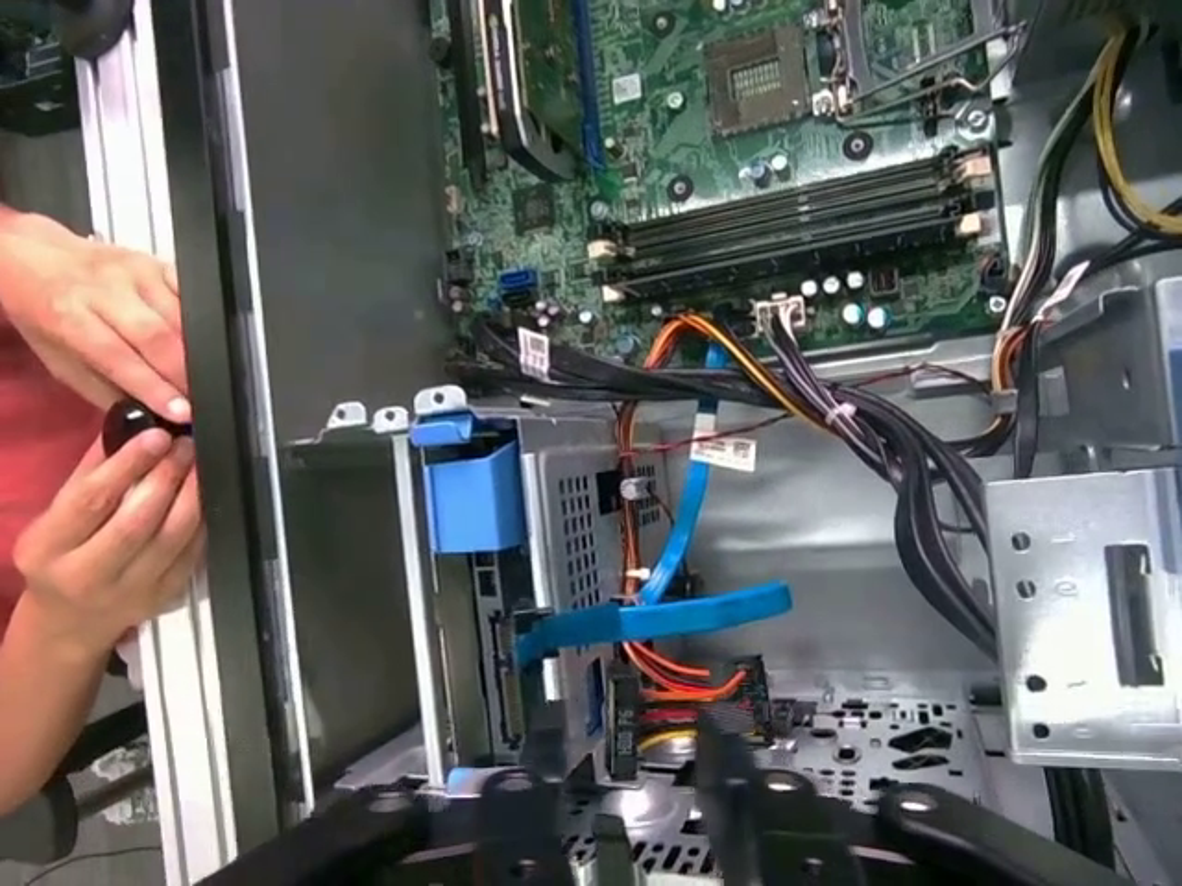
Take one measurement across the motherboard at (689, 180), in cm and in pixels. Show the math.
Physical span ≈ 24.7 cm
Opposite edges: (447, 180), (994, 180)
Apparent span = 994 - 447 = 547 px
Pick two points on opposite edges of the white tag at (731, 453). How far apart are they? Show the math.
Physical span ≈ 2.4 cm
Opposite edges: (692, 449), (754, 456)
Apparent span = sqrt((754 - 692)^2 + (456 - 449)^2) = 62 px
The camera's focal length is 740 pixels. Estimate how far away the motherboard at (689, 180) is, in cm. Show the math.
Depth = focal length * physical span / apparent span = 740 * 24.7 / 547 = 33.4 cm
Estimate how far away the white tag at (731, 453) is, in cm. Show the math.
Depth = focal length * physical span / apparent span = 740 * 2.4 / 62 = 28.6 cm
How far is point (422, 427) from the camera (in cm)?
20.8
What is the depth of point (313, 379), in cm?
25.3
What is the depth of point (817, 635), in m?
0.328
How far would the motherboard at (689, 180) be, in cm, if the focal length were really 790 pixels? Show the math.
Depth = focal length * physical span / apparent span = 790 * 24.7 / 547 = 35.7 cm
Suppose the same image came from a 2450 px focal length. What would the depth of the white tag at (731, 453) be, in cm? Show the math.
Depth = focal length * physical span / apparent span = 2450 * 2.4 / 62 = 94.8 cm
